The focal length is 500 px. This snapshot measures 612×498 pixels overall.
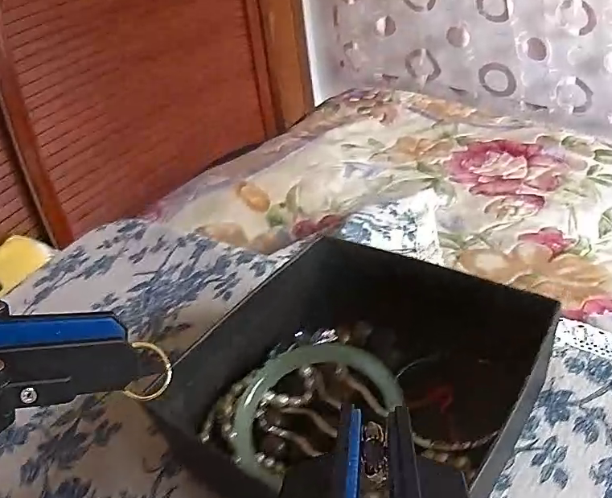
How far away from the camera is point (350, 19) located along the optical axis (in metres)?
2.080

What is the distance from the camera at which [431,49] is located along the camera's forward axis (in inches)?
76.44

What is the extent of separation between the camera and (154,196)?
1118mm

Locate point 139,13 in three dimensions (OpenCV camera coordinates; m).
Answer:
(-0.375, -0.517, 0.956)

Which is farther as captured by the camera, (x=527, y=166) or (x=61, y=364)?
(x=527, y=166)

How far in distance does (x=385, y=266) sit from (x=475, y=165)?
0.908 meters

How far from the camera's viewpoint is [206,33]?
3.703 ft

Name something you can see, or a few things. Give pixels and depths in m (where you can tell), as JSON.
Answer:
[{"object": "ring", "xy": [148, 370]}, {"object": "green jade bangle", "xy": [331, 364]}, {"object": "black open box", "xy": [481, 313], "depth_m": 0.209}]

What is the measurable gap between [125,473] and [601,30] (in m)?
1.963

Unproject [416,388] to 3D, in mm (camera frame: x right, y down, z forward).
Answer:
(51, 64, 220)

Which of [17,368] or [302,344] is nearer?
[17,368]

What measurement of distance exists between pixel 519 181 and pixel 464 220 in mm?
212

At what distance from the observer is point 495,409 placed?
0.194 meters

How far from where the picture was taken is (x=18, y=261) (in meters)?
0.615

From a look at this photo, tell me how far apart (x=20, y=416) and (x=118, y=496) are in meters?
0.106

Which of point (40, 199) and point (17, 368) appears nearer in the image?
point (17, 368)

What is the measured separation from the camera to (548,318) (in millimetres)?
187

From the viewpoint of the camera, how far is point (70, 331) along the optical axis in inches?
5.93
